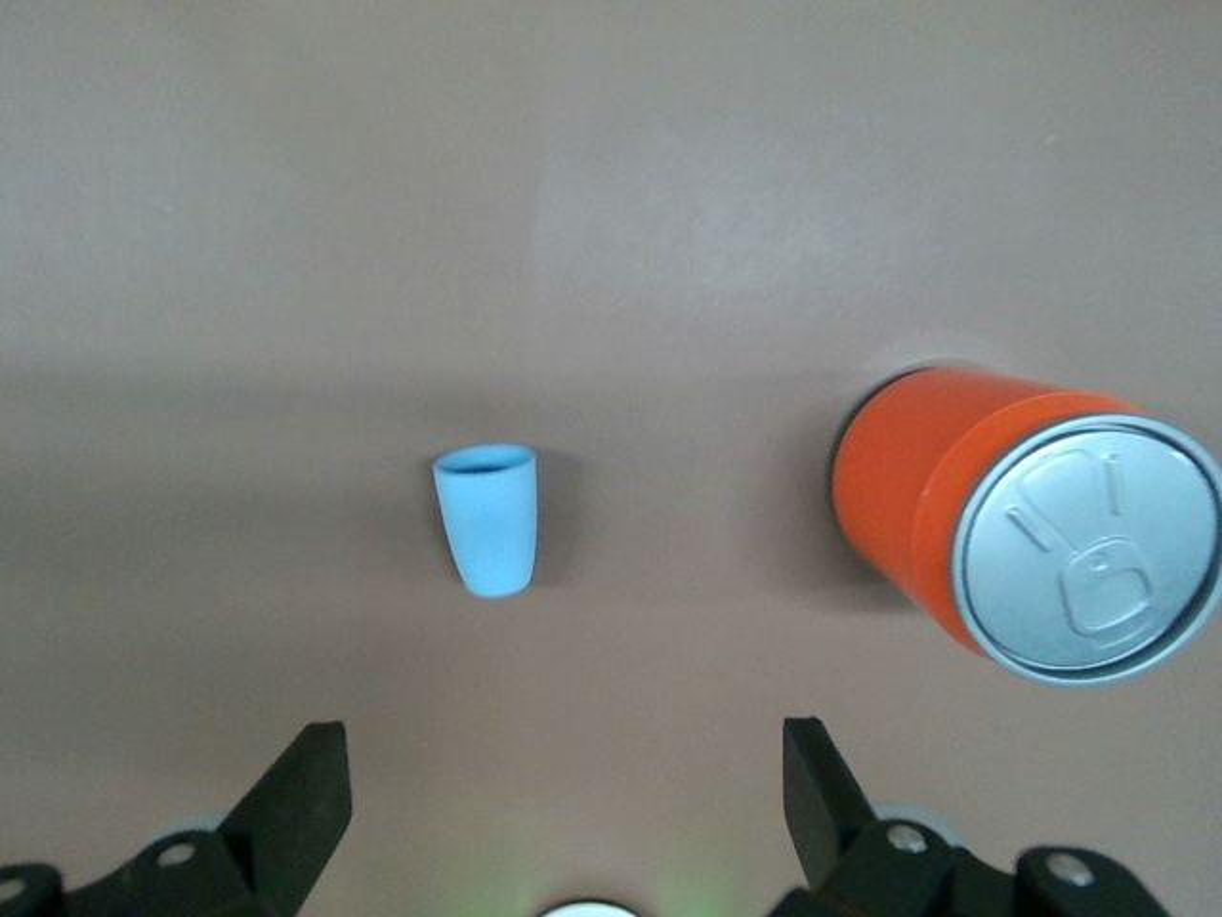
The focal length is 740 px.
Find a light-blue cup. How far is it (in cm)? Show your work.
Position in the image: (485, 482)
Opposite edges: (484, 446), (489, 597)
Span in pixels = √((489 − 484)² + (597 − 446)²) = 151 px
Actual span ≈ 12.3 cm
Distance from the camera = focal length × actual span ÷ span in pixels = 740 × 12.3 ÷ 151 = 60.3 cm
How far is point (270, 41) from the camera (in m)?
0.54
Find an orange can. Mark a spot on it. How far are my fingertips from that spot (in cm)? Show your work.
Where the fingertips would meet: at (567, 730), depth ≈ 16.4 cm
Orange can: at (1045, 516), depth ≈ 43.0 cm
Ahead = object depth − fingertip depth = 43.0 − 16.4 = 26.6 cm
Right of the fingertips ≈ 26.3 cm
Down from the fingertips ≈ -2.7 cm
Total distance = √(ahead² + right² + down²) = √(26.6² + 26.3² + (-2.7)²) = 37.5 cm
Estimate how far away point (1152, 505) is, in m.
0.43
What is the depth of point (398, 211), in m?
0.57
